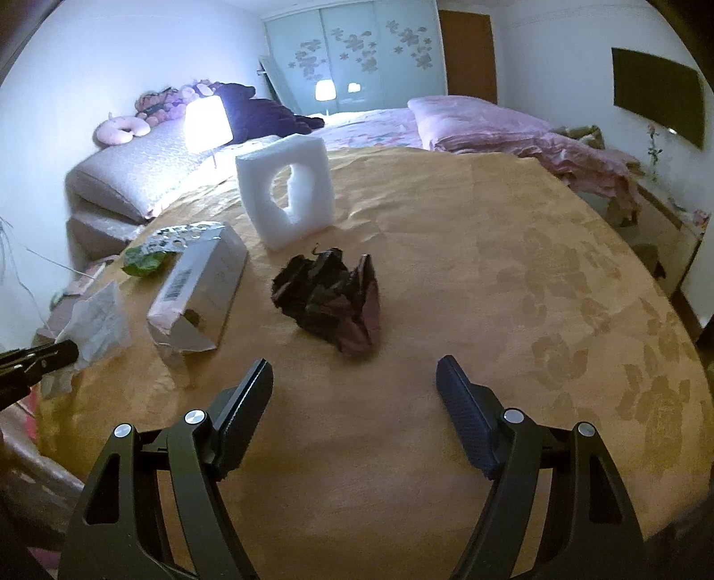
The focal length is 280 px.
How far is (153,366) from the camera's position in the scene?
0.14 meters

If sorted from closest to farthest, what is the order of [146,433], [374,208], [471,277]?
[146,433] < [471,277] < [374,208]

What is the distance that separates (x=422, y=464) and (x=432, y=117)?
1.03 meters

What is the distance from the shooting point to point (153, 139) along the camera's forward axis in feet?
3.12

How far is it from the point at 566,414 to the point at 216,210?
37.5cm

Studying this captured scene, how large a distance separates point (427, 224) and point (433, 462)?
17.3 cm

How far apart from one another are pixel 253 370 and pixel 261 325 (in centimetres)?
5.8

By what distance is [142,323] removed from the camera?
0.17 meters

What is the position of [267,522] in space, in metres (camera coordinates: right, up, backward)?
(-0.035, -0.091, -0.077)

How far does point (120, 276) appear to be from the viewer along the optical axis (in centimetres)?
22.7

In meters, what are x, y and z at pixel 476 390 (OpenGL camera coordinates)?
(0.042, -0.033, -0.085)

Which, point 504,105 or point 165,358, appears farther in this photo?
point 504,105

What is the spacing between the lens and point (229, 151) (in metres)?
1.14

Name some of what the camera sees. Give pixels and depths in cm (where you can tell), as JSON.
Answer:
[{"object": "white foam block", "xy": [286, 187]}, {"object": "dark crumpled wrapper", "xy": [329, 295], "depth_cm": 12.2}, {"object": "torn grey carton", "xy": [201, 289], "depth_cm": 14.4}]

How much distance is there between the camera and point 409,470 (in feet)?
0.29

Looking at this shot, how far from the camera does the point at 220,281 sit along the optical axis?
16.6cm

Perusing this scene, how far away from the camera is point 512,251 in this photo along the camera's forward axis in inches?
6.92

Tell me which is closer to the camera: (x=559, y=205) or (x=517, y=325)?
(x=517, y=325)
